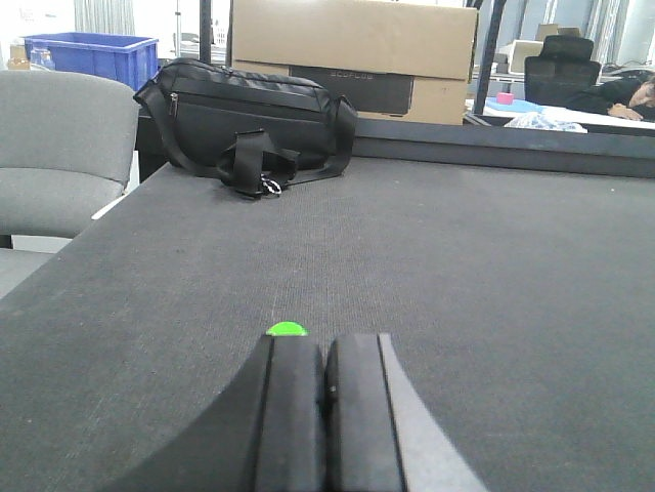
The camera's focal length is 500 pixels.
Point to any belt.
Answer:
(248, 164)
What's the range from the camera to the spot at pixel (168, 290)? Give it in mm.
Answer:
Approximately 463 millimeters.
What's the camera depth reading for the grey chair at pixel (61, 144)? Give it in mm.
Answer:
Approximately 1218 millimeters.
